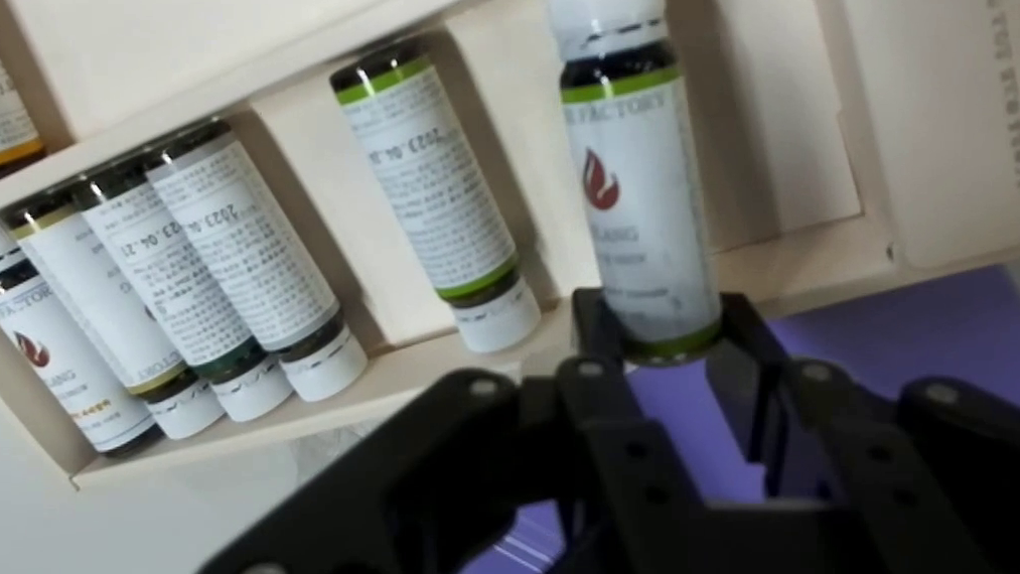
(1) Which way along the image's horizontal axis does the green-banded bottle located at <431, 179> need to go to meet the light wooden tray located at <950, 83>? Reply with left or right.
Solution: right
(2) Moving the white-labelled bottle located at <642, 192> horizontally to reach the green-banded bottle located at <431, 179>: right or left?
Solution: left
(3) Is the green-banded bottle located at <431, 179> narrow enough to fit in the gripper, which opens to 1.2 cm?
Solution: no
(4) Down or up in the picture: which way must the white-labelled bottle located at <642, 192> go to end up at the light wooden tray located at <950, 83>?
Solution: up
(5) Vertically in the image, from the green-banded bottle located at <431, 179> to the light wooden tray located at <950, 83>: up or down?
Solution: up
